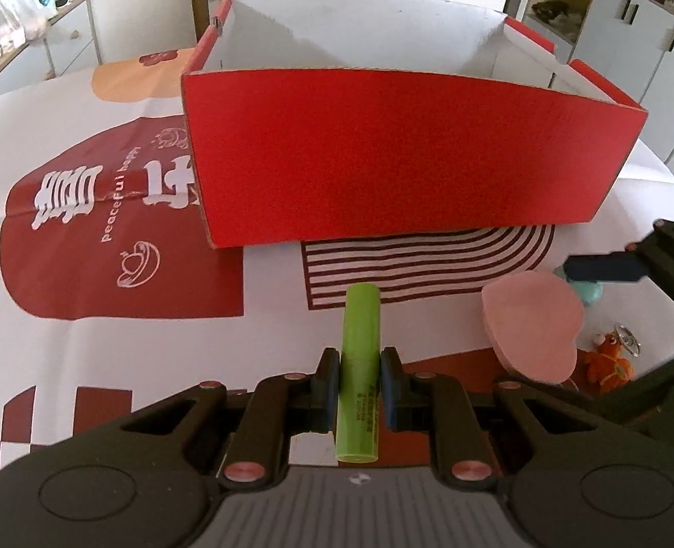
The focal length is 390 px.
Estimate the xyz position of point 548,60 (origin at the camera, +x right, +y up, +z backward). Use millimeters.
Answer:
(180, 185, -260)

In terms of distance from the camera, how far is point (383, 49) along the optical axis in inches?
12.86

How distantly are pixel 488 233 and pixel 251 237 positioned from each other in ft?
0.53

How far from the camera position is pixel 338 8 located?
0.29 metres

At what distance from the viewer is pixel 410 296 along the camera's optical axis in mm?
224

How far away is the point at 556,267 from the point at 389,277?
0.412 feet

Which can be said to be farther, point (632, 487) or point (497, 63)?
point (497, 63)

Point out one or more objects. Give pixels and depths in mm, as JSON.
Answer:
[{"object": "lime-green cylinder", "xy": [360, 360], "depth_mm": 148}, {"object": "heart", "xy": [533, 324], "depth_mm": 190}, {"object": "orange toy keychain", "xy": [611, 365], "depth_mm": 187}, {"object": "red cardboard box", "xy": [404, 154], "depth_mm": 182}]

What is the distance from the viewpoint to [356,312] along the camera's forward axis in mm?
165

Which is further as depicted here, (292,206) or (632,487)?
(292,206)

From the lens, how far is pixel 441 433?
73 mm

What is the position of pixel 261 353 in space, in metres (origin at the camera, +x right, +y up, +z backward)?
(-0.039, -0.041, -0.197)

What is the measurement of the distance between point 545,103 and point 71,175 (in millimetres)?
333

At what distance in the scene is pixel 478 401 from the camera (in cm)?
9.2

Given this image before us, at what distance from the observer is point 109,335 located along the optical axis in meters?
0.19

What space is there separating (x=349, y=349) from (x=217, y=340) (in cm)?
8.3

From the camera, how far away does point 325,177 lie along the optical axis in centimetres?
18.8

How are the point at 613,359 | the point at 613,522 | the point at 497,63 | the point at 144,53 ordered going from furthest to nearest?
the point at 144,53, the point at 497,63, the point at 613,359, the point at 613,522
